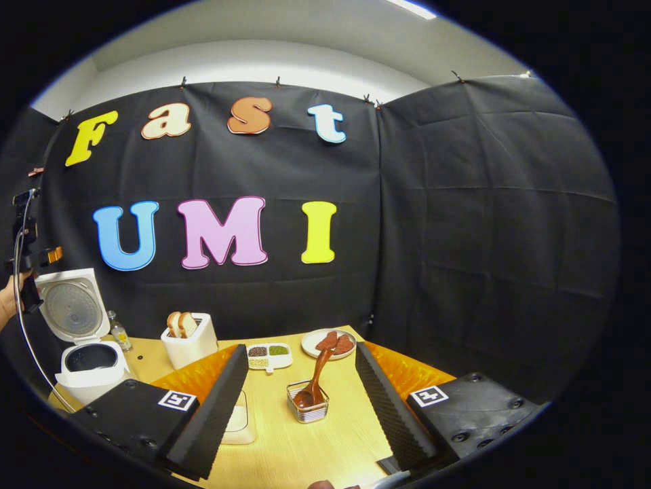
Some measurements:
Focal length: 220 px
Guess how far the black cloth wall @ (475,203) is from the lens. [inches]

29.3 inches or so.

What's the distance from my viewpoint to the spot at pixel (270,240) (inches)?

It's 35.5 inches away.

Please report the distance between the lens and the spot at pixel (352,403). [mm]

427 millimetres from the camera.

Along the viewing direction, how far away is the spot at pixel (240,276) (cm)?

Around 85.5 centimetres.

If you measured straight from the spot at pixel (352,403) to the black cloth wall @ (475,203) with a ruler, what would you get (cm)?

Roughly 91.2 centimetres.

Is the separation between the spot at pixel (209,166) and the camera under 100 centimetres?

Yes

